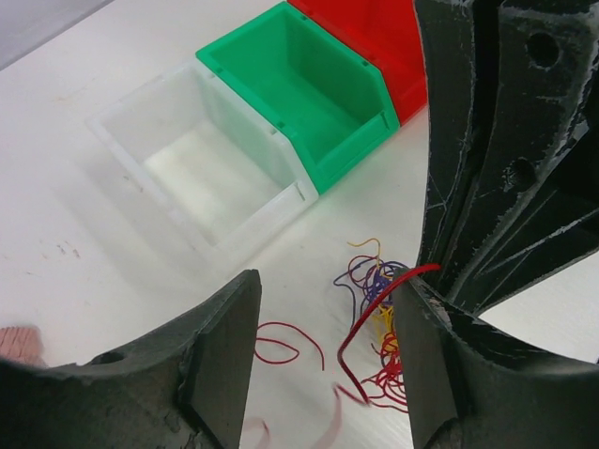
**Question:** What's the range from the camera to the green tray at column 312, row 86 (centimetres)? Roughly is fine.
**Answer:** 48

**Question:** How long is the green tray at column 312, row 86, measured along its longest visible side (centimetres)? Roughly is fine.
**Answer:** 18

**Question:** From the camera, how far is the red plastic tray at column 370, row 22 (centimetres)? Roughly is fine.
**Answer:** 51

